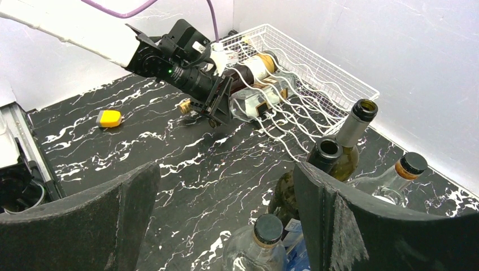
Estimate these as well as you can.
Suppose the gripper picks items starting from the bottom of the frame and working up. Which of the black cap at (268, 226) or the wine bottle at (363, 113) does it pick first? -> The black cap
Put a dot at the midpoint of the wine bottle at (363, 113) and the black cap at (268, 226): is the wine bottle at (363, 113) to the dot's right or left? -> Right
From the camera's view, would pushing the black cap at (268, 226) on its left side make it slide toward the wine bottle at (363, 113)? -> Yes
